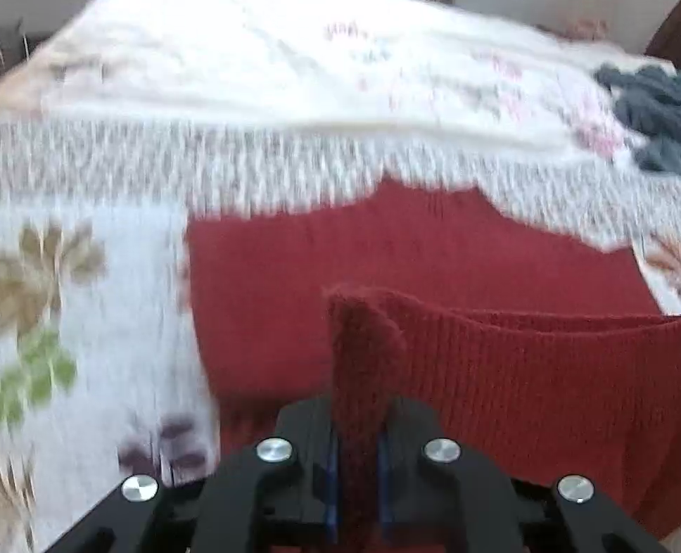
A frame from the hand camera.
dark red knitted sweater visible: yes
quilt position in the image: x=24, y=335
